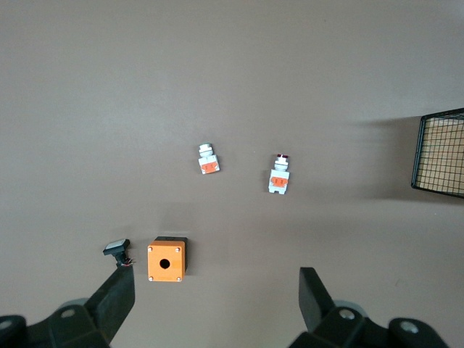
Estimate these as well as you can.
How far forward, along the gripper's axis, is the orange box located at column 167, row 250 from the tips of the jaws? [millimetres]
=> 406
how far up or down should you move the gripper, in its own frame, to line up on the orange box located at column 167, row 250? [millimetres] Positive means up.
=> -126
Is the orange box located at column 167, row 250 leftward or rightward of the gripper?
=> left
